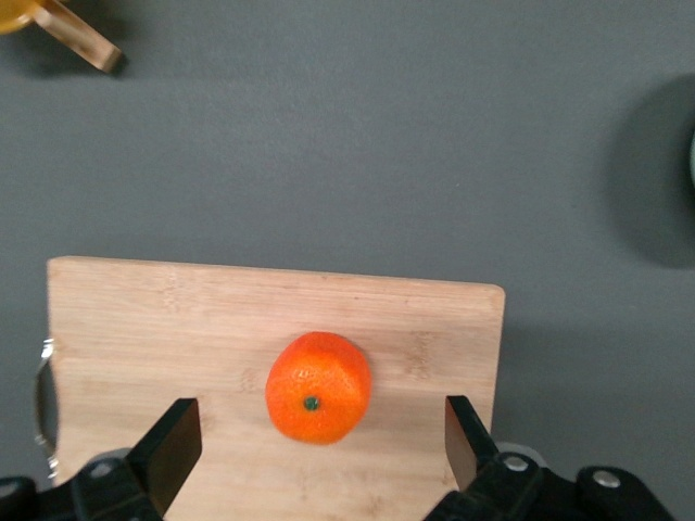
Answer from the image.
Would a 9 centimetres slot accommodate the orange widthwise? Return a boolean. True
